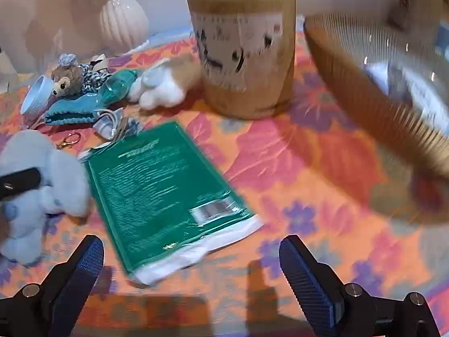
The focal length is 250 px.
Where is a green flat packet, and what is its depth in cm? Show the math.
Position in the image: (163, 191)
Endpoints: (104, 225), (217, 170)
Size in pixels = sqrt((217 - 104)^2 + (225 - 170)^2) = 126 px
Real size ≈ 9.4 cm
Depth = focal length * real size / size in pixels = 250 * 9.4 / 126 = 18.7 cm
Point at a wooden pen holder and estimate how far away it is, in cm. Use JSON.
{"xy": [243, 46], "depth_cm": 17.9}
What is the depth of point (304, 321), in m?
0.118
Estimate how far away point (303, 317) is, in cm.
12.0
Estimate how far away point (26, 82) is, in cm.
46.9
